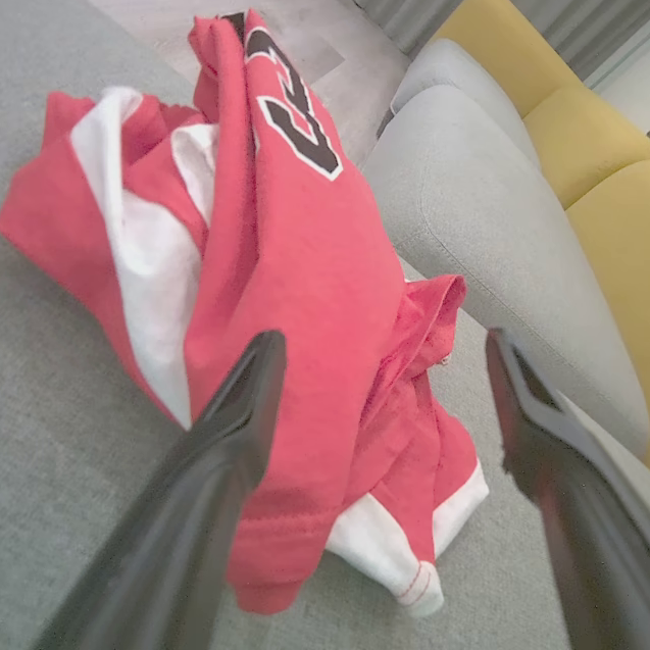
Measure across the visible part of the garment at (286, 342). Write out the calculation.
True size ≈ 21.8 cm
Opposite edges: (123, 88), (436, 575)
Apparent size = √((436 - 123)² + (575 - 88)²) = 579 px
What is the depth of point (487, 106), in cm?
169.1
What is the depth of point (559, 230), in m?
1.083
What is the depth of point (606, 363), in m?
0.761
